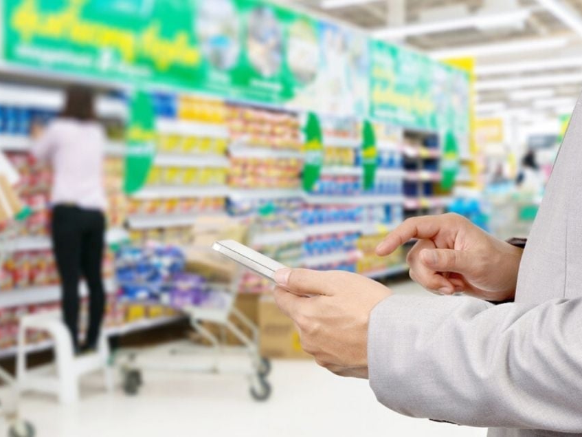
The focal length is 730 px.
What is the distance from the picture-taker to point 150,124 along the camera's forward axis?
5405mm

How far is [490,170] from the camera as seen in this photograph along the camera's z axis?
1896 centimetres

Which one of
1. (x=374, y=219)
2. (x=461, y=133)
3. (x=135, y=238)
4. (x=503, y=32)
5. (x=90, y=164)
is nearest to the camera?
(x=90, y=164)

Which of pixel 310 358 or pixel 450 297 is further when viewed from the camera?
pixel 310 358

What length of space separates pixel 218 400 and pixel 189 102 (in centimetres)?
258

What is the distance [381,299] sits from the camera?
32.3 inches

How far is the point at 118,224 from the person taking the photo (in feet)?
17.3

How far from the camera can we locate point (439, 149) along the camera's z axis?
10203mm

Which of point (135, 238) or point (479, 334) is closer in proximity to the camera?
point (479, 334)

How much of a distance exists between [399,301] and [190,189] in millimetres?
5139

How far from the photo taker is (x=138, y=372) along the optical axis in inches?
171

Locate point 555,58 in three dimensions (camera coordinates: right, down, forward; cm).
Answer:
(548, -332, 1519)

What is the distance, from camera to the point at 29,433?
3.42 m

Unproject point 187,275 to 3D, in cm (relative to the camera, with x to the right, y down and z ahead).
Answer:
(-62, 34, 435)

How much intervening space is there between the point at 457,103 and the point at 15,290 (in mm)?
7768

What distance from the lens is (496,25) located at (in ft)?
51.1

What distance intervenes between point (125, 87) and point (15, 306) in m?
1.72

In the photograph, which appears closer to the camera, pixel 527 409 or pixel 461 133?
pixel 527 409

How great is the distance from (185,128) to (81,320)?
1668mm

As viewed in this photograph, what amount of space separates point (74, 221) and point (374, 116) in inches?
191

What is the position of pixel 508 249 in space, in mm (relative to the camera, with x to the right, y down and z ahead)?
(350, 50, 1180)

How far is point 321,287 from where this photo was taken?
2.74 ft

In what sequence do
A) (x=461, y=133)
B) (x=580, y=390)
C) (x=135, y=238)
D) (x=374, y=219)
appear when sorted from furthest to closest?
1. (x=461, y=133)
2. (x=374, y=219)
3. (x=135, y=238)
4. (x=580, y=390)
